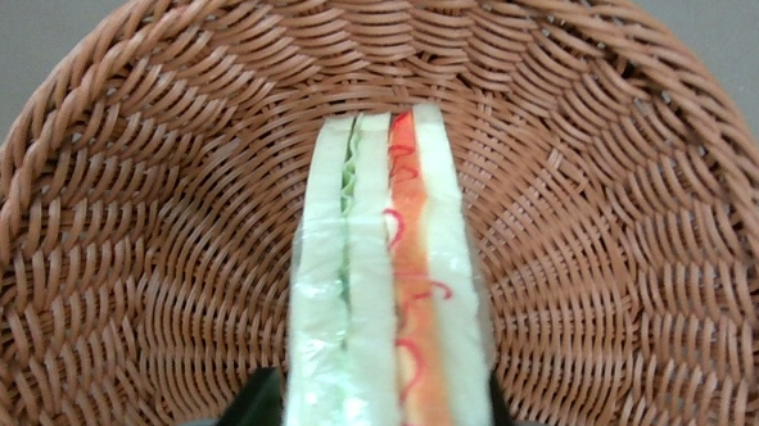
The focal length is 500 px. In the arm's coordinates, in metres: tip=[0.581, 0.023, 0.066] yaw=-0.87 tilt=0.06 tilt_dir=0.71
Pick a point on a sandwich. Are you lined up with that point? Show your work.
Sandwich: at (384, 340)
Going straight down, the gripper lands at: (377, 389)
Error right in the image ~ 0.004 m
Error up in the image ~ 0.024 m
Image right, in the arm's axes = (cos(yaw), sin(yaw)) = (cos(-0.87), sin(-0.87)) = (0.645, -0.764)
Image up, in the arm's axes = (-sin(yaw), cos(yaw)) = (0.764, 0.645)
Move = error right * image right + error up * image up = 0.004 * (0.645, -0.764) + 0.024 * (0.764, 0.645) = (0.021, 0.012) m
New position = tip + move = (0.581, 0.023) + (0.021, 0.012) = (0.602, 0.035) m
Length of the move = sqrt(0.021**2 + 0.012**2) = 0.024 m
Lined up (within 0.02 m)? 0.024 >= 0.02, so no
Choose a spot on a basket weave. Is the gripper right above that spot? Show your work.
Basket weave: at (615, 172)
Going straight down, the gripper lands at: (377, 389)
Error right in the image ~ 0.094 m
Error up in the image ~ 0.070 m
Image right, in the arm's axes = (cos(yaw), sin(yaw)) = (cos(-0.87), sin(-0.87)) = (0.645, -0.764)
Image up, in the arm's axes = (-sin(yaw), cos(yaw)) = (0.764, 0.645)
Move = error right * image right + error up * image up = 0.094 * (0.645, -0.764) + 0.070 * (0.764, 0.645) = (0.114, -0.027) m
New position = tip + move = (0.581, 0.023) + (0.114, -0.027) = (0.695, -0.004) m
Length of the move = sqrt(0.114**2 + (-0.027)**2) = 0.117 m
Lined up (within 0.02 m)? 0.117 >= 0.02, so no
